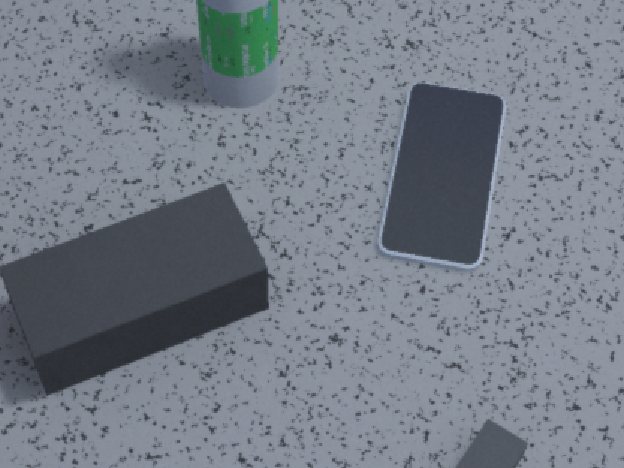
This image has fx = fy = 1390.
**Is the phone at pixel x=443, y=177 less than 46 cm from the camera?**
No

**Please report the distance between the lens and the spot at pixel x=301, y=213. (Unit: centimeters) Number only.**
103.3

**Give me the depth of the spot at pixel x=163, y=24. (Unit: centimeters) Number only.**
112.2

